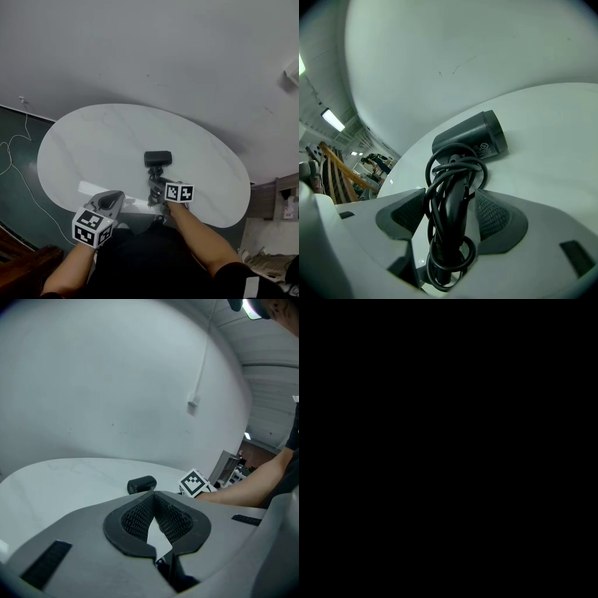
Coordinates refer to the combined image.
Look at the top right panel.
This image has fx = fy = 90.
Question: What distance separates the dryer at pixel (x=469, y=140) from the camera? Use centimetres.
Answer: About 13.8 centimetres.

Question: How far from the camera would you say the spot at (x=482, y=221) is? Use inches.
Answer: About 3.1 inches.

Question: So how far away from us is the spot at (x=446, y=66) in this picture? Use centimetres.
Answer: About 29.1 centimetres.

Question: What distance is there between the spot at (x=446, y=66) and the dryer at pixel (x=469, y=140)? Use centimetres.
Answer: About 37.6 centimetres.

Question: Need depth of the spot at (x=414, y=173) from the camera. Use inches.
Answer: About 11.8 inches.

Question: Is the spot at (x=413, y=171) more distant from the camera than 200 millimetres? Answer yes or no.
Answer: Yes.

